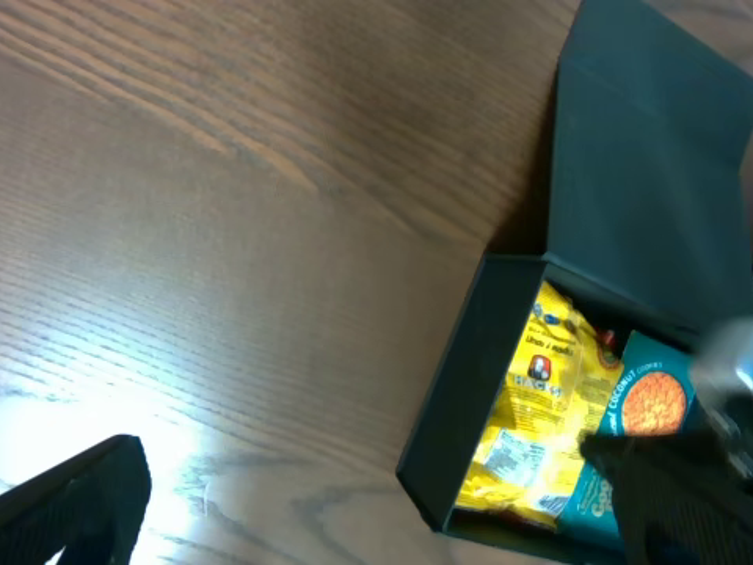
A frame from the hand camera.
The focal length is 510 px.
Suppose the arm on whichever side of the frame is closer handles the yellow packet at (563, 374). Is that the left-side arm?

No

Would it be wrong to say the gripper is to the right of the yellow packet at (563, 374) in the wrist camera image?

Yes

